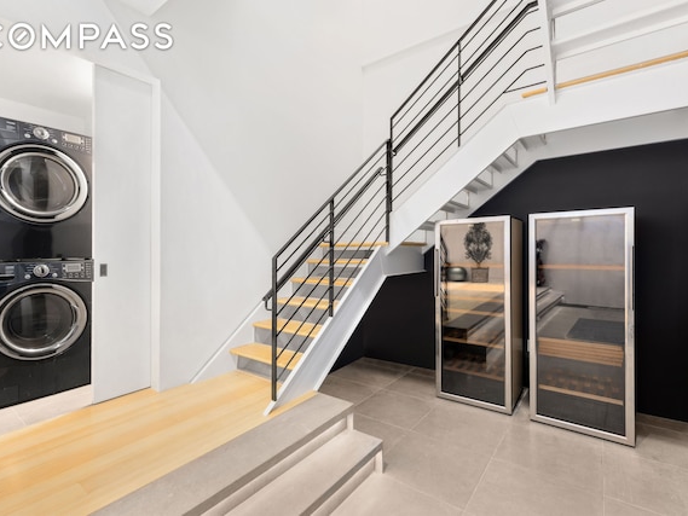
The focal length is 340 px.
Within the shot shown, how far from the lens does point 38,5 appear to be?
6.73ft

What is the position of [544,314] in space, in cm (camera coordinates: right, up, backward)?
(172, -49, -290)

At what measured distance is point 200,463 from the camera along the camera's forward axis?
1.68 metres

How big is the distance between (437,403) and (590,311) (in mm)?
1553

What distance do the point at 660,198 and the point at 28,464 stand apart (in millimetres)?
4724

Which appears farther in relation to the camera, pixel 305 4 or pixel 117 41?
pixel 305 4

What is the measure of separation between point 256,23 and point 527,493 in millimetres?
4398

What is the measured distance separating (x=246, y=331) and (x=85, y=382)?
136 centimetres

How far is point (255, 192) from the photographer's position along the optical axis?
3312 millimetres

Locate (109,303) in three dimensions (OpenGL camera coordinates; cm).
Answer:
(-172, -34, -248)

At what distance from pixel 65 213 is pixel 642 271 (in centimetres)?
485

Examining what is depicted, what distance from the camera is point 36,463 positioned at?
1.75 metres

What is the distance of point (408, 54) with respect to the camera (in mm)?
4305

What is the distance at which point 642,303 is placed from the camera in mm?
2929

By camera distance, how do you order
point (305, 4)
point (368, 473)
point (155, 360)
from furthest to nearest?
point (305, 4), point (155, 360), point (368, 473)

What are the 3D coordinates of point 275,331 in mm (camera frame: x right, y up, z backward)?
(-472, -505, -2318)

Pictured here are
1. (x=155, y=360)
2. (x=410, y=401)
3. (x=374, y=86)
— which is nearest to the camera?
(x=155, y=360)

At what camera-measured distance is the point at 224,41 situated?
3.04 meters

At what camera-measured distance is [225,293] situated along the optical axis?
3063 millimetres

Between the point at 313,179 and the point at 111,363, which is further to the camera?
the point at 313,179

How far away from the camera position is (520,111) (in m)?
2.51

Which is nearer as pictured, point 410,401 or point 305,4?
point 410,401

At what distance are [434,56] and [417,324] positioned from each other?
10.7ft
